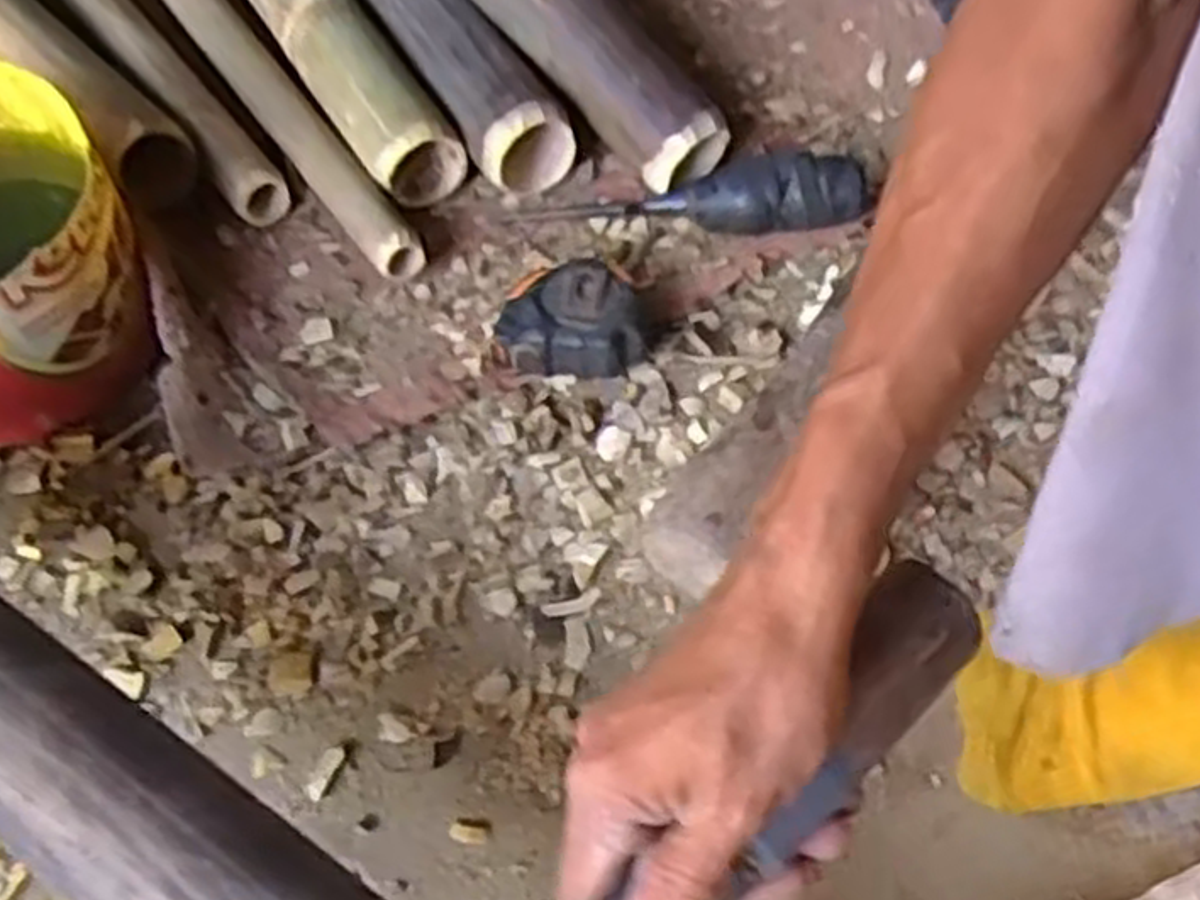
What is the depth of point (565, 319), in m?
0.588
